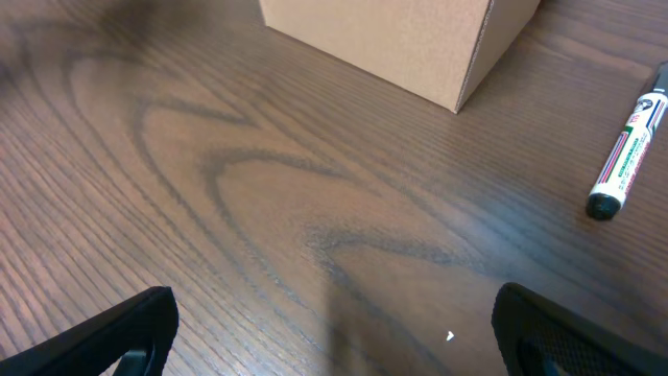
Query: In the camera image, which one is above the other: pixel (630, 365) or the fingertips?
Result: the fingertips
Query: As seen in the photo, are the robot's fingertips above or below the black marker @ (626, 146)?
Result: below
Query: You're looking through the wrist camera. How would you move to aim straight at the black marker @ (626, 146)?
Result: right: 17.1 centimetres, up: 1.1 centimetres
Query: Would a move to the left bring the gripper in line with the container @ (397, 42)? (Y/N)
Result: N
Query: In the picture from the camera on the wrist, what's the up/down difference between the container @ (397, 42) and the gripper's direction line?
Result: up: 6.5 centimetres
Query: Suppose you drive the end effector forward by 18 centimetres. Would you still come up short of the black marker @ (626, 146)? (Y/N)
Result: N
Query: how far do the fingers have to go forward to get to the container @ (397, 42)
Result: around 17.0 centimetres
